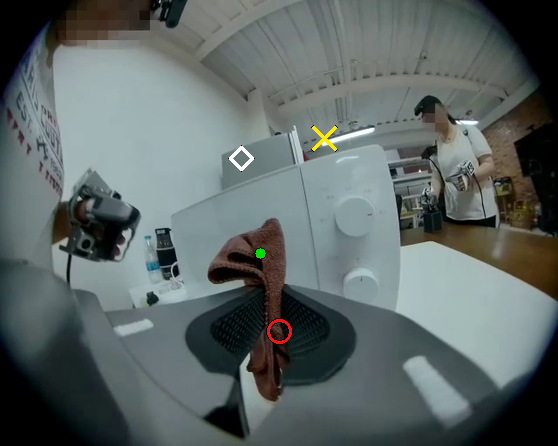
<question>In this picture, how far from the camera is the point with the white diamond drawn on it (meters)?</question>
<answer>~0.8 m</answer>
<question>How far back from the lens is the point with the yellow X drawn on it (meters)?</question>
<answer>~3.0 m</answer>
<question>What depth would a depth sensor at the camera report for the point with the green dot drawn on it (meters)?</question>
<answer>~0.1 m</answer>
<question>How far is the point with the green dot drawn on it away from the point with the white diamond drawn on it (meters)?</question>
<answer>~0.9 m</answer>
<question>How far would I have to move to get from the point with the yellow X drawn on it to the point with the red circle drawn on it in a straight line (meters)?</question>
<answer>~3.9 m</answer>
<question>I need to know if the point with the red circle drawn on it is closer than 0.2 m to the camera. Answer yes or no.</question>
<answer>yes</answer>
